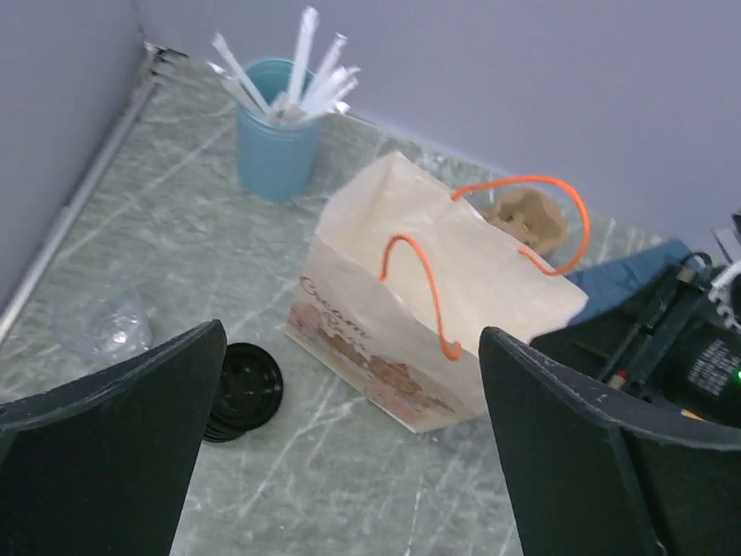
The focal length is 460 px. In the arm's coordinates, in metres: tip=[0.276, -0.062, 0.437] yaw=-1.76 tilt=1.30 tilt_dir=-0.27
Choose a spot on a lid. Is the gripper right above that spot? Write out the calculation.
Lid: at (248, 396)
Where the gripper would land: (261, 434)
Error right in the image ~ -0.022 m
Error up in the image ~ 0.033 m
Image right, in the arm's axes = (cos(yaw), sin(yaw)) = (cos(-1.76), sin(-1.76)) = (-0.188, -0.982)
Image up, in the arm's axes = (-sin(yaw), cos(yaw)) = (0.982, -0.188)
Move = error right * image right + error up * image up = -0.022 * (-0.188, -0.982) + 0.033 * (0.982, -0.188) = (0.037, 0.015) m
Target = tip + move = (0.276, -0.062) + (0.037, 0.015) = (0.313, -0.047) m
Distance to move = sqrt(0.037**2 + 0.015**2) = 0.040 m
Lined up (within 0.02 m)? 0.040 >= 0.02, so no
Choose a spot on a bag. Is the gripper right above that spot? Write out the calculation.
Bag: at (408, 272)
Where the gripper would land: (261, 434)
Error right in the image ~ 0.133 m
Error up in the image ~ 0.167 m
Image right, in the arm's axes = (cos(yaw), sin(yaw)) = (cos(-1.76), sin(-1.76)) = (-0.188, -0.982)
Image up, in the arm's axes = (-sin(yaw), cos(yaw)) = (0.982, -0.188)
Move = error right * image right + error up * image up = 0.133 * (-0.188, -0.982) + 0.167 * (0.982, -0.188) = (0.139, -0.162) m
Target = tip + move = (0.276, -0.062) + (0.139, -0.162) = (0.415, -0.224) m
Distance to move = sqrt(0.139**2 + (-0.162)**2) = 0.213 m
Lined up (within 0.02 m)? 0.213 >= 0.02, so no
